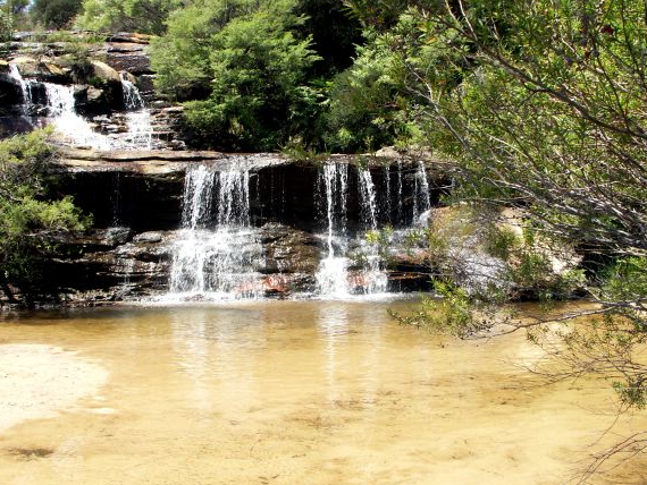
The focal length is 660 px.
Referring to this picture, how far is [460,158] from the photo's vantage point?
4.05m

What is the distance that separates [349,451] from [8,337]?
7009mm

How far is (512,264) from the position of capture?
426cm

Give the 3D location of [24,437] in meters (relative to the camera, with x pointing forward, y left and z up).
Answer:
(5.39, 2.43, -1.59)

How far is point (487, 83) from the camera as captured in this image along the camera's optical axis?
12.3 ft

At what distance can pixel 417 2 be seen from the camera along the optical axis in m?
2.67

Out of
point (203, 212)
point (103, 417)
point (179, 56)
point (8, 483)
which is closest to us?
point (8, 483)

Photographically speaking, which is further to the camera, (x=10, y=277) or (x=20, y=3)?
(x=20, y=3)

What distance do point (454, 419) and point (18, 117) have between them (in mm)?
18684

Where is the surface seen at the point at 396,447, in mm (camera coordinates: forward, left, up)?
(5195, -567, -1587)

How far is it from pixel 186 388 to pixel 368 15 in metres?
5.09

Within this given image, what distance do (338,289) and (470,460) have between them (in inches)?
398

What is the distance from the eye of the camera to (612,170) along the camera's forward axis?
3193 mm

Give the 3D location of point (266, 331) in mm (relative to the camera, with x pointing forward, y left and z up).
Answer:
(10470, 905, -1400)

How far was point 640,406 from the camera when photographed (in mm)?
3790

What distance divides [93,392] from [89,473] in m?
2.21

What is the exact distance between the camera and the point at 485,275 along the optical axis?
4059 millimetres

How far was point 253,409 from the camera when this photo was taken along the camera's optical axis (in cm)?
622

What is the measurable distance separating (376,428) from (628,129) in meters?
3.86

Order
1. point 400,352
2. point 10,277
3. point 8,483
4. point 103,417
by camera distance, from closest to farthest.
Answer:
point 8,483 < point 103,417 < point 400,352 < point 10,277

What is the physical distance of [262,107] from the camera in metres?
22.8

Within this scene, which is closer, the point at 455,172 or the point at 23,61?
the point at 455,172

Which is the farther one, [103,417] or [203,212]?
[203,212]
